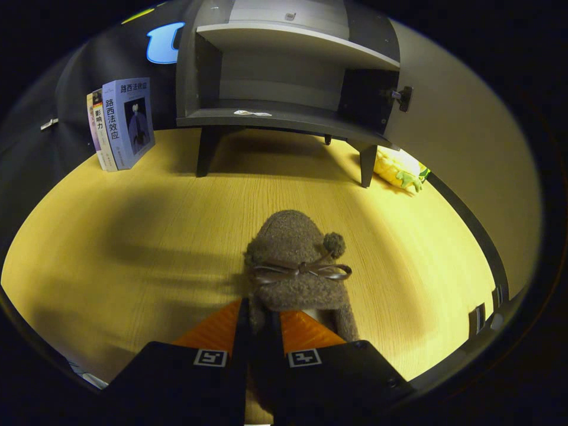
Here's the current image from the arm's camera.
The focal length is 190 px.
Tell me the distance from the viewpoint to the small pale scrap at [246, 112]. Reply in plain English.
It's roughly 274 mm from the lens.

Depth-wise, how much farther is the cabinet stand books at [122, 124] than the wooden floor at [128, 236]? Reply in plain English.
The gap is 66 mm.

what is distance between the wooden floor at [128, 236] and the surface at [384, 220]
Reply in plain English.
Best guess: 389 mm.

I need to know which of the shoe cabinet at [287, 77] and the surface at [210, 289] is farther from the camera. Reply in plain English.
The shoe cabinet at [287, 77] is further away.

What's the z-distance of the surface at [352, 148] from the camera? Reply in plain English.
Roughly 556 mm.

